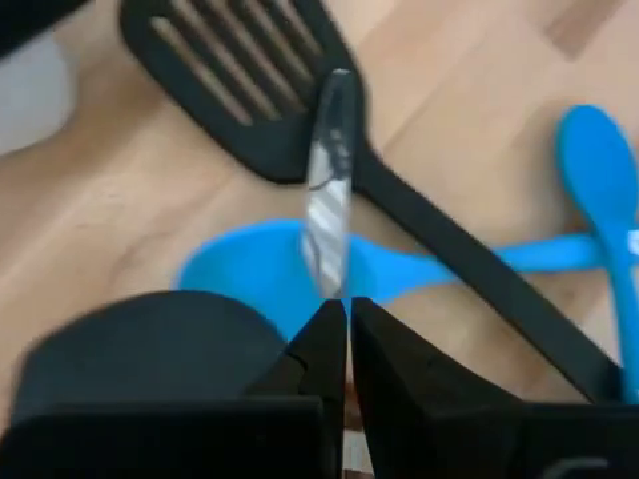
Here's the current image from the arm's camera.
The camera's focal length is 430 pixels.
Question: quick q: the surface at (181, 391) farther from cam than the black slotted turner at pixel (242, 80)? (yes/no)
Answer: No

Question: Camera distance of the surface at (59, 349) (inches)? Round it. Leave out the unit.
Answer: 4

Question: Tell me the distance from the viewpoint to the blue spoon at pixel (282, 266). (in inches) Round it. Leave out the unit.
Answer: 7

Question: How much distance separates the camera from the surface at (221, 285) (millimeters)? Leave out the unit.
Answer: 176

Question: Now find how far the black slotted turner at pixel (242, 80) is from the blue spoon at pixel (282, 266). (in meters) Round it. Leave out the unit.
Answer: 0.09

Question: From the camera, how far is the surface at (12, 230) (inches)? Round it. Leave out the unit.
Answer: 7

